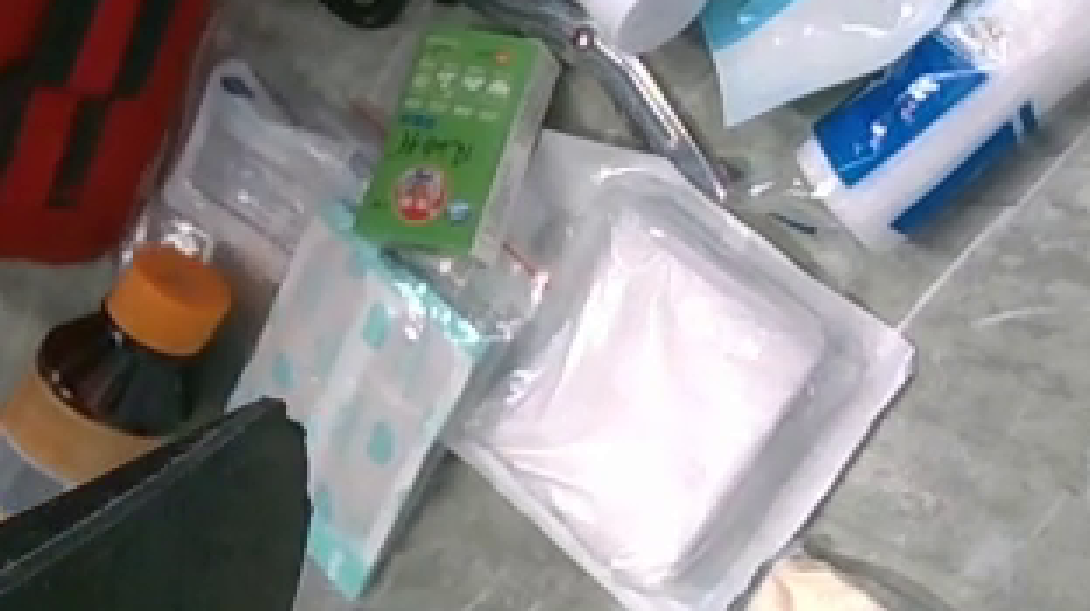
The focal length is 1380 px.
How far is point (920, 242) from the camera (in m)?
0.32
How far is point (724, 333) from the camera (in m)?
0.32
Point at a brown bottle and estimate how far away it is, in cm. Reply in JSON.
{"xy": [110, 389], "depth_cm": 37.4}
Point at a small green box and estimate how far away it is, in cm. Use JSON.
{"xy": [476, 102], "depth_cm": 34.3}
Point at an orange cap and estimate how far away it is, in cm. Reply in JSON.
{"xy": [172, 302], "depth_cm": 36.9}
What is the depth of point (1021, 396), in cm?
30.9
